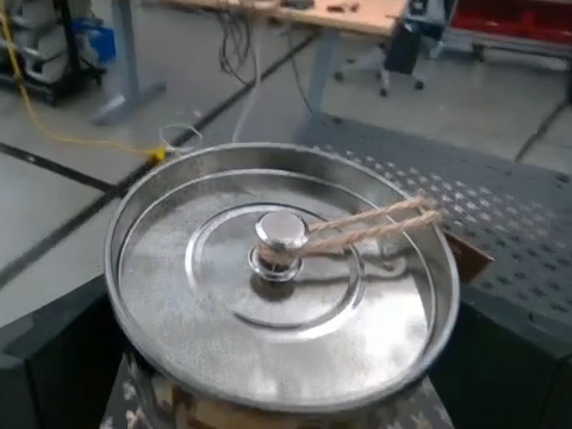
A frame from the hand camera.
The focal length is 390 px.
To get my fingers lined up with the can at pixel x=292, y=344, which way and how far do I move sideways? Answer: Just about 0.001 m right.
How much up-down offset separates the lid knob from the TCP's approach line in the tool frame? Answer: Jog 0.024 m up.
